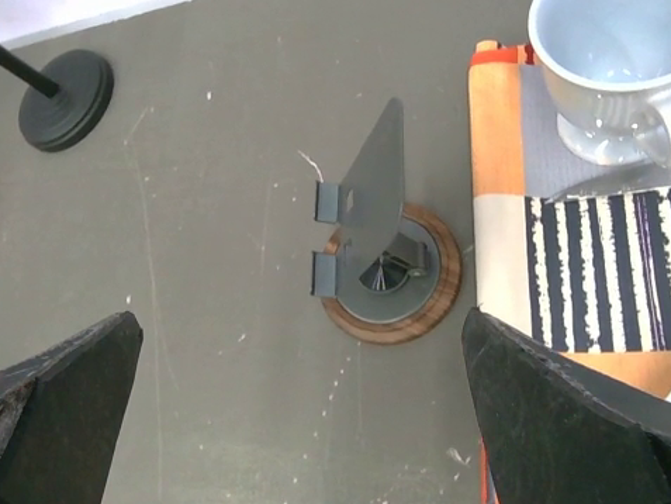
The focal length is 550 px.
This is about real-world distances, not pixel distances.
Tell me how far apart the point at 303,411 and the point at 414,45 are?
27.3 cm

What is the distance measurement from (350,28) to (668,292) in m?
0.296

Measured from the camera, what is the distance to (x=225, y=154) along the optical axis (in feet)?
1.457

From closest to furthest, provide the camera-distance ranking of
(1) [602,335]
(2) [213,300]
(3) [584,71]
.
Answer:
(1) [602,335] → (3) [584,71] → (2) [213,300]

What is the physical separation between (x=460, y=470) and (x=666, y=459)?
0.255m

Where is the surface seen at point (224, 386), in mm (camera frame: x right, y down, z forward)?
(-76, 92, 374)

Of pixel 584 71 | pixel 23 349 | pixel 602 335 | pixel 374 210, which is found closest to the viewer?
pixel 374 210

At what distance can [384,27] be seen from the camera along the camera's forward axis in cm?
42.7

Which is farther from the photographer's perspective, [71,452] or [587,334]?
[587,334]

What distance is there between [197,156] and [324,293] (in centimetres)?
22.0

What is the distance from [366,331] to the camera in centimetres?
34.4

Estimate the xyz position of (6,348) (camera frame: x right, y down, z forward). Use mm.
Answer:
(-285, 83, 464)

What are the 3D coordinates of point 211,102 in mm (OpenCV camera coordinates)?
(-107, -129, 470)

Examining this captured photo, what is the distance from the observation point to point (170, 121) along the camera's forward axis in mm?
481

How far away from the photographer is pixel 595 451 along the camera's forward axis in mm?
84

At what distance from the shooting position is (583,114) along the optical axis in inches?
10.98

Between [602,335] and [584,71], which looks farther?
[584,71]

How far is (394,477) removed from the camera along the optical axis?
31.5 cm

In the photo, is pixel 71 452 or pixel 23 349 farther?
pixel 23 349

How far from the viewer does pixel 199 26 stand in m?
0.511

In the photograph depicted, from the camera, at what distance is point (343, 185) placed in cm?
30.8

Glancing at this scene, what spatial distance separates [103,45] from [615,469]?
0.605 meters

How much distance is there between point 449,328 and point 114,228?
0.295 m
